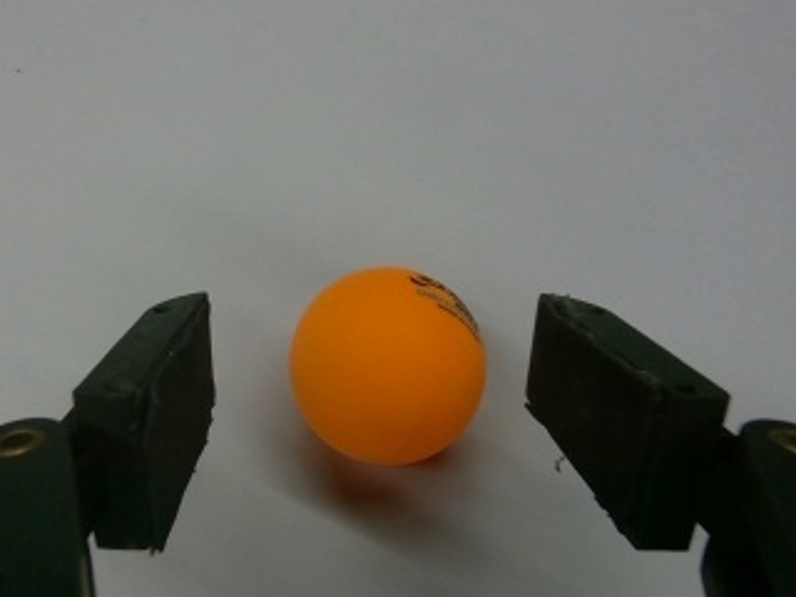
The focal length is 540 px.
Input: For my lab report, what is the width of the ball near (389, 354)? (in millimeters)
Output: Maybe 38 mm.
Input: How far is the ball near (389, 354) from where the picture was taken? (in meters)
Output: The depth is 0.10 m.
